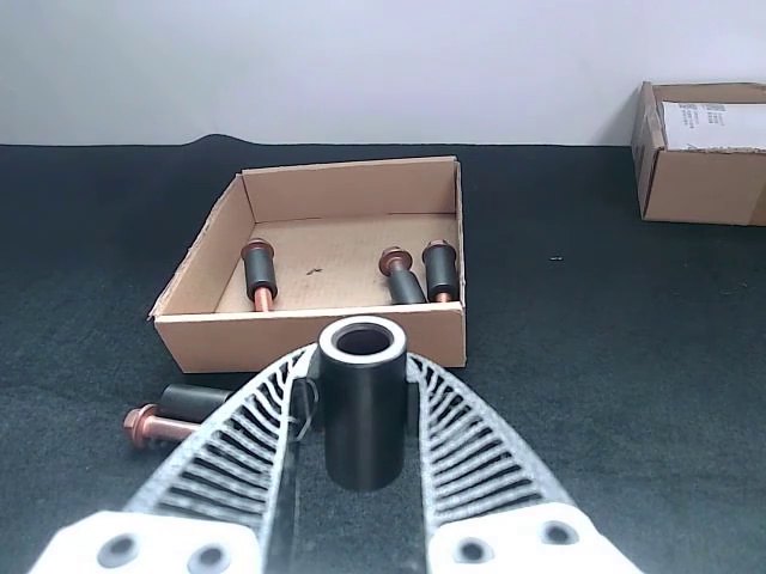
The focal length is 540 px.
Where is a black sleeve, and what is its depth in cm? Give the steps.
Location: (362, 419)
Endpoints: (357, 316), (357, 490)
Span in pixels = 490 - 316 = 174 px
True span ≈ 4.1 cm
Distance = focal length × true span / span in pixels = 540 × 4.1 / 174 = 12.7 cm
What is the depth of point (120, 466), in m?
0.266
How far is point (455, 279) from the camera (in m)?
0.302
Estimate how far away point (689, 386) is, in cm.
25.6
